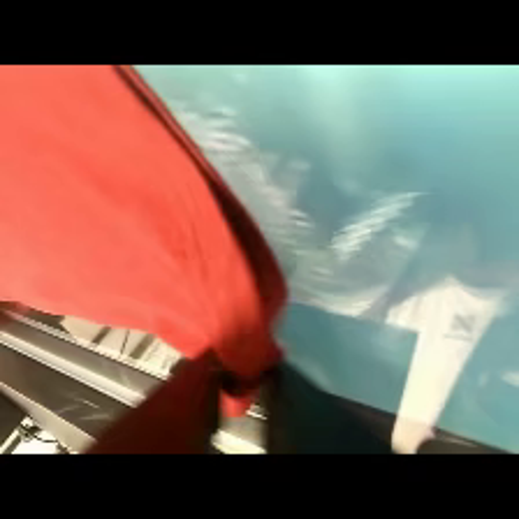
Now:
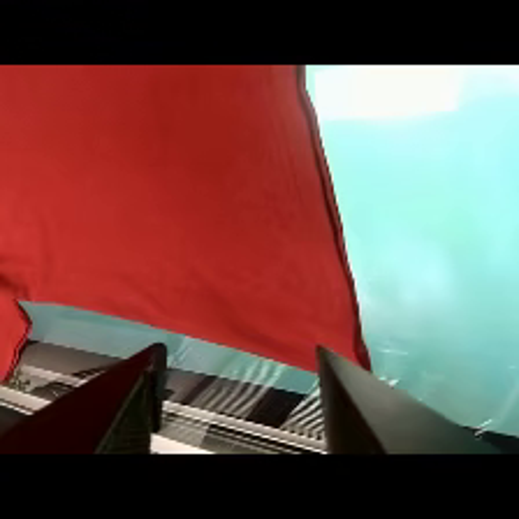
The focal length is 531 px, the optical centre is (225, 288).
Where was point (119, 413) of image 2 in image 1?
on the gripper
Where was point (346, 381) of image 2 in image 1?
on the gripper
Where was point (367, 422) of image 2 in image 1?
on the gripper
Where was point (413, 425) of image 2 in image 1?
on the gripper
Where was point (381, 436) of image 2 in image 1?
on the gripper
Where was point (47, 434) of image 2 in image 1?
on the gripper
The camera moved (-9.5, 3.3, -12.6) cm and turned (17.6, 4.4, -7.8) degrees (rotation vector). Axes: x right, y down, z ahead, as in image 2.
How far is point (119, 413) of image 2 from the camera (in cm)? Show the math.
In image 1: it moves with the camera, so can't triangulate
Depth ≈ 12.1 cm
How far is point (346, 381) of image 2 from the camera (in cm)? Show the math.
In image 1: it moves with the camera, so can't triangulate
Depth ≈ 13.6 cm
